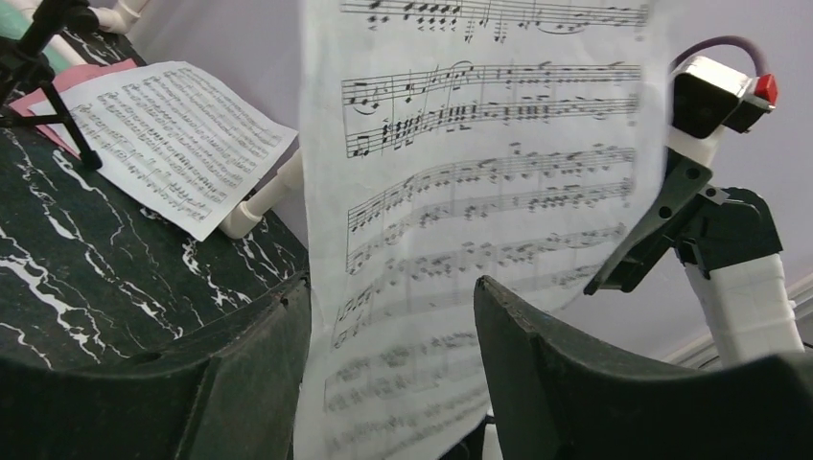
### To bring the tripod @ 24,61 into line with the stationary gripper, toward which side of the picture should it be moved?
right

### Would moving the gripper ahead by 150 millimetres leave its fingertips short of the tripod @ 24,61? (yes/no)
yes

